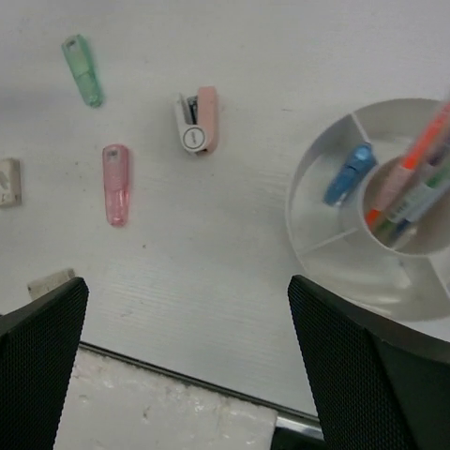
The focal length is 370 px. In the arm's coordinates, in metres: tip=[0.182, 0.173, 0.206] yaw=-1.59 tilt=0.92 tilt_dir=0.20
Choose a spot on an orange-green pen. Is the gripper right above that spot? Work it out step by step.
Orange-green pen: pixel (399, 177)
Where the gripper would land: (249, 253)
Offset right in the image ≈ 0.103 m
Offset up in the image ≈ 0.052 m
Image right, in the arm's axes = (cos(yaw), sin(yaw)) = (cos(-1.59), sin(-1.59)) = (-0.019, -1.000)
Image up, in the arm's axes = (-sin(yaw), cos(yaw)) = (1.000, -0.019)
Move = offset right * image right + offset up * image up = 0.103 * (-0.019, -1.000) + 0.052 * (1.000, -0.019) = (0.050, -0.104) m
Goal = tip + move = (0.182, 0.173) + (0.050, -0.104) = (0.232, 0.069) m
Distance to move = sqrt(0.050^2 + (-0.104)^2) = 0.115 m
Lined up (within 0.02 m)? 0.115 >= 0.02, so no
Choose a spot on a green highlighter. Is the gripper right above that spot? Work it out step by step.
Green highlighter: pixel (76, 51)
Where the gripper would land: (249, 253)
Offset right in the image ≈ -0.187 m
Offset up in the image ≈ 0.219 m
Image right, in the arm's axes = (cos(yaw), sin(yaw)) = (cos(-1.59), sin(-1.59)) = (-0.019, -1.000)
Image up, in the arm's axes = (-sin(yaw), cos(yaw)) = (1.000, -0.019)
Move = offset right * image right + offset up * image up = -0.187 * (-0.019, -1.000) + 0.219 * (1.000, -0.019) = (0.223, 0.183) m
Goal = tip + move = (0.182, 0.173) + (0.223, 0.183) = (0.405, 0.356) m
Distance to move = sqrt(0.223^2 + 0.183^2) = 0.288 m
Lined up (within 0.02 m)? 0.288 >= 0.02, so no
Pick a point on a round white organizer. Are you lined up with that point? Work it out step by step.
Round white organizer: pixel (430, 278)
Where the gripper would land: (249, 253)
Offset right in the image ≈ 0.131 m
Offset up in the image ≈ -0.011 m
Image right, in the arm's axes = (cos(yaw), sin(yaw)) = (cos(-1.59), sin(-1.59)) = (-0.019, -1.000)
Image up, in the arm's axes = (-sin(yaw), cos(yaw)) = (1.000, -0.019)
Move = offset right * image right + offset up * image up = 0.131 * (-0.019, -1.000) + (-0.011) * (1.000, -0.019) = (-0.013, -0.131) m
Goal = tip + move = (0.182, 0.173) + (-0.013, -0.131) = (0.169, 0.042) m
Distance to move = sqrt((-0.013)^2 + (-0.131)^2) = 0.132 m
Lined up (within 0.02 m)? 0.132 >= 0.02, so no
